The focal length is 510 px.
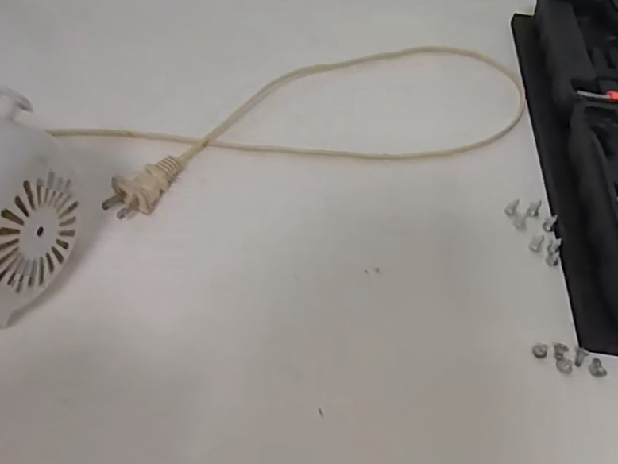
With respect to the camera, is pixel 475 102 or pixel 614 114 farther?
pixel 475 102

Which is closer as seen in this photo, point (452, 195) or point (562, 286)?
point (562, 286)

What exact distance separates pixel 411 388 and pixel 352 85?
0.239m

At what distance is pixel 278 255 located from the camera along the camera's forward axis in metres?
0.307

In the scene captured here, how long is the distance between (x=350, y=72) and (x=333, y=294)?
0.655 feet

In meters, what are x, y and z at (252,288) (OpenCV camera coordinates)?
(-0.033, 0.033, 0.292)

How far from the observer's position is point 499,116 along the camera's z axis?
0.388 m

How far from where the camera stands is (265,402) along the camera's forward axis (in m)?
0.249

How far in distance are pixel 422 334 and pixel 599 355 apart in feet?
0.309

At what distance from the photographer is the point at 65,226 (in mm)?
266

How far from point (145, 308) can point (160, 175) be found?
88 mm

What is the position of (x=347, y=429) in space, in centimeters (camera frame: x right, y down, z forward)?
(1.8, 9.3, 23.9)

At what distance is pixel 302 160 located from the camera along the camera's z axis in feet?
1.149

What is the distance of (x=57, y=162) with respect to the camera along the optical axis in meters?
0.242

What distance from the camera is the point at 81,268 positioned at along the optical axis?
0.944 feet

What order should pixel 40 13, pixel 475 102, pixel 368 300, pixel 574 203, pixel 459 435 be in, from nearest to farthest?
pixel 459 435 < pixel 368 300 < pixel 574 203 < pixel 475 102 < pixel 40 13

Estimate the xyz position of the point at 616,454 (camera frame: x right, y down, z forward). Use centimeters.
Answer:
(14.4, 10.4, 23.7)

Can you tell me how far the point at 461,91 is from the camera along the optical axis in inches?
15.73

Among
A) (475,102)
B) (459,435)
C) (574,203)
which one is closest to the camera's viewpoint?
(459,435)

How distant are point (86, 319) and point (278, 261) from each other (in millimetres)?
110

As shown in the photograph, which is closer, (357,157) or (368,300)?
(368,300)

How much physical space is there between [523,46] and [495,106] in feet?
0.303

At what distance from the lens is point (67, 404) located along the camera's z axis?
0.234 m
